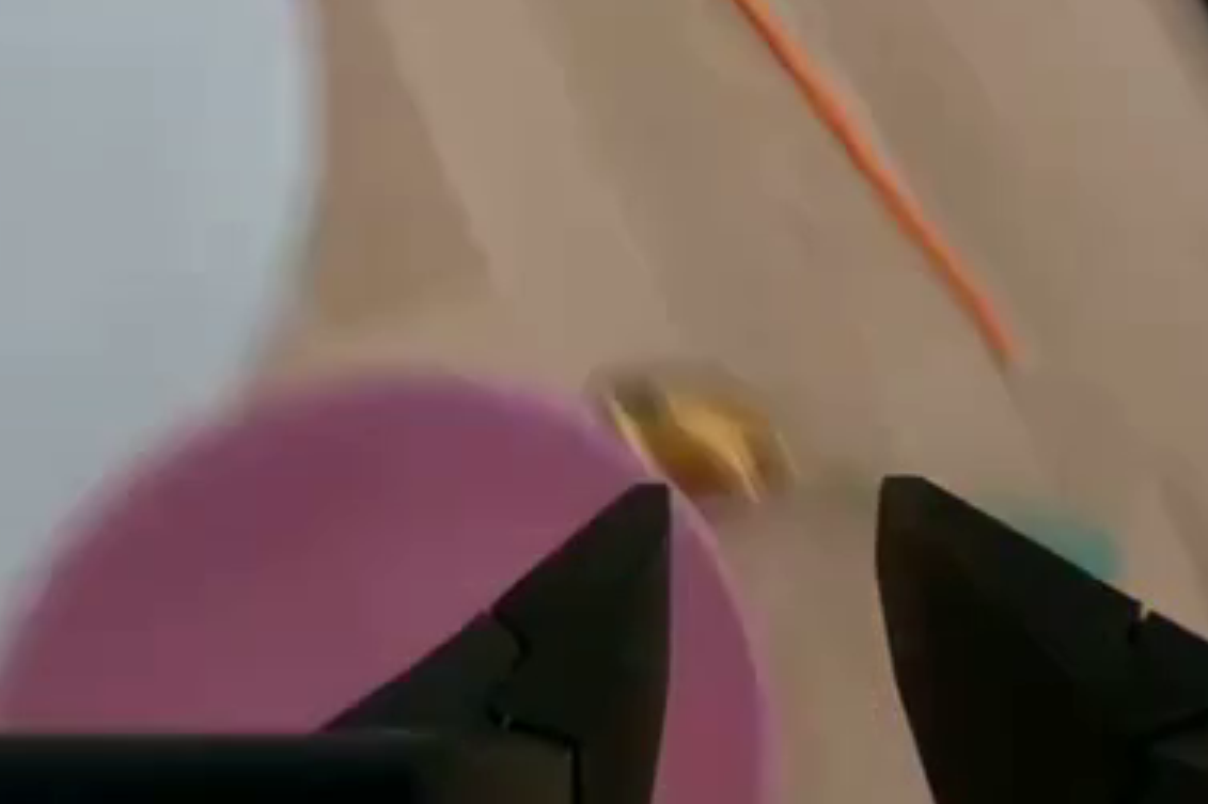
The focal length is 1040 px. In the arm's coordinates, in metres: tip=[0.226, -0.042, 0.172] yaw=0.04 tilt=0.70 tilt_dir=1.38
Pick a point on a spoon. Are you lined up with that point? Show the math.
Spoon: at (693, 430)
Spot straight below the gripper: (580, 614)
Gap right in the image ≈ 0.031 m
Gap up in the image ≈ 0.051 m
Image right, in the arm's axes = (cos(yaw), sin(yaw)) = (cos(0.04), sin(0.04)) = (0.999, 0.040)
Image up, in the arm's axes = (-sin(yaw), cos(yaw)) = (-0.040, 0.999)
Move = gap right · image right + gap up · image up = 0.031 · (0.999, 0.040) + 0.051 · (-0.040, 0.999) = (0.029, 0.052) m
Target = tip + move = (0.226, -0.042) + (0.029, 0.052) = (0.255, 0.010) m
Length of the move = √(0.029² + 0.052²) = 0.060 m
Lined up (within 0.02 m)? 0.060 ≥ 0.02, so no
